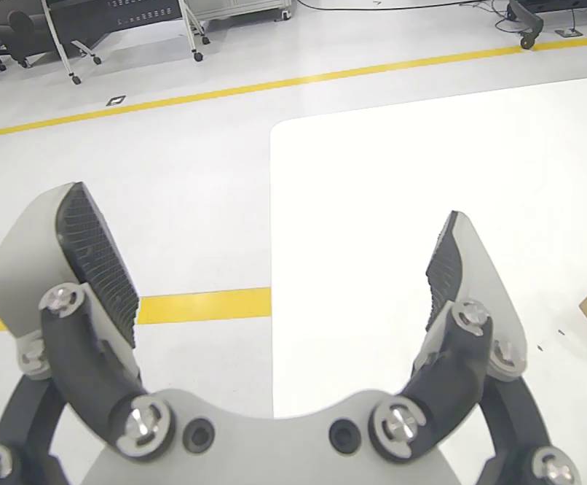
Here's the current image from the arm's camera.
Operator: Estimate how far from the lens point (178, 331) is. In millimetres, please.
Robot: 1163 millimetres
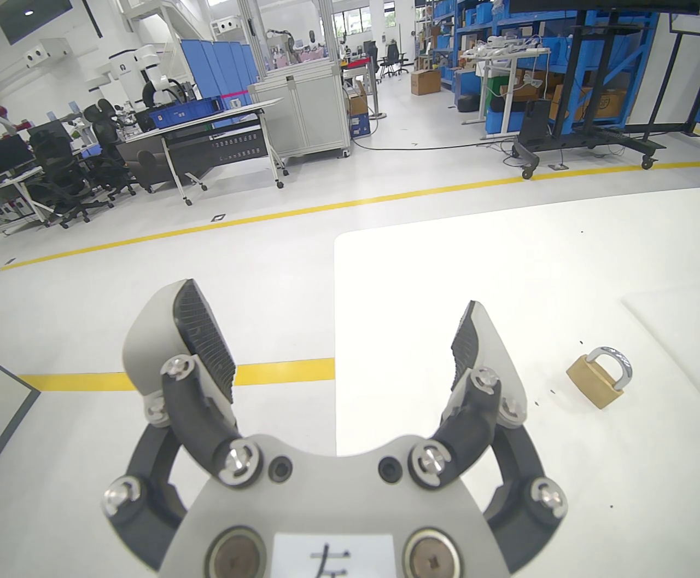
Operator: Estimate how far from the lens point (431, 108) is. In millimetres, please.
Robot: 4262 millimetres
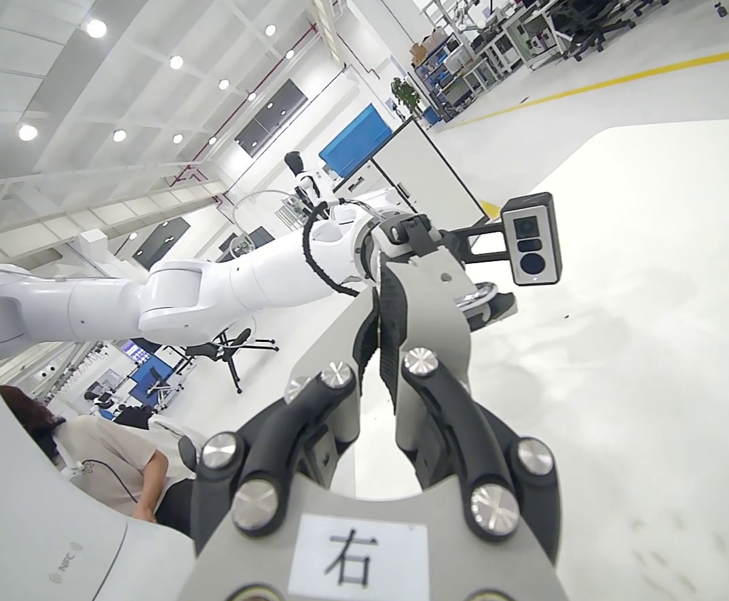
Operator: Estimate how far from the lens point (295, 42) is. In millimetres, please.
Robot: 5375 millimetres
